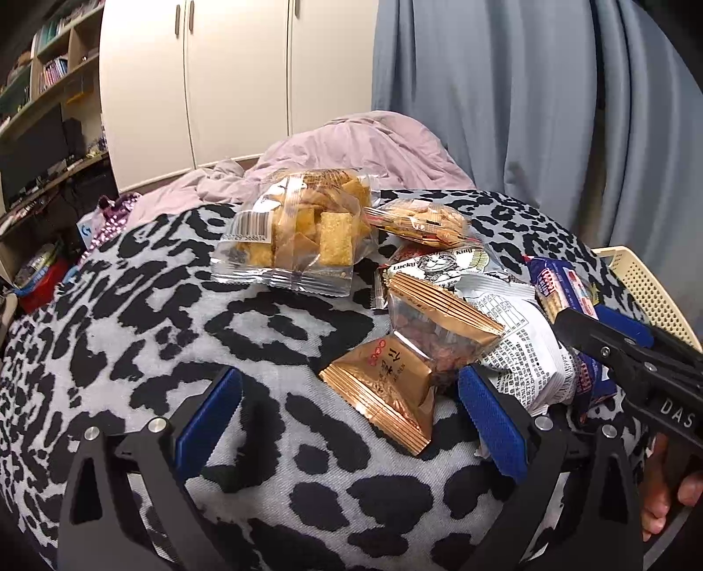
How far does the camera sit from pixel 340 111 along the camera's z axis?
3.417 ft

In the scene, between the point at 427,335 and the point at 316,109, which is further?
the point at 316,109

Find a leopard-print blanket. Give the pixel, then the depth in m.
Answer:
[176,308], 0.167 m

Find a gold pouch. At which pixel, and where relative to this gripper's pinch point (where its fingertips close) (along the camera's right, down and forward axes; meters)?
(409, 374), offset (0.027, 0.004, -0.013)

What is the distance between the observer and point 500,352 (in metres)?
0.110

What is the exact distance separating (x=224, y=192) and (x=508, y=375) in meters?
0.753

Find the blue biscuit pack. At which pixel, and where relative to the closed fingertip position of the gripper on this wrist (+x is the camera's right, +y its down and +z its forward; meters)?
(567, 286), offset (0.149, -0.037, 0.011)

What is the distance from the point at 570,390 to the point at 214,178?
1.086m

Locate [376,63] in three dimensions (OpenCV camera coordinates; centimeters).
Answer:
(11.5, -101.1, 89.3)

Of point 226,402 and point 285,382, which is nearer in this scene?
point 226,402

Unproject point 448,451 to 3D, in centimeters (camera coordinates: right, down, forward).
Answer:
(4.8, 7.9, 10.9)

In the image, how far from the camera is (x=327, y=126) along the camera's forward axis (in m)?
0.787

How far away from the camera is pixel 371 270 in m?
0.207

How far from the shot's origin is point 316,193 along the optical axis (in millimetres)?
158

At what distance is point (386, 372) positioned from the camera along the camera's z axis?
126 mm

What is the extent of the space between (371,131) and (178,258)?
76.7cm

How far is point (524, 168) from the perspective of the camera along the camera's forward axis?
1.728ft

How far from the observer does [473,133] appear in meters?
0.673

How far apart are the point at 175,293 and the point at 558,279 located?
0.277 meters
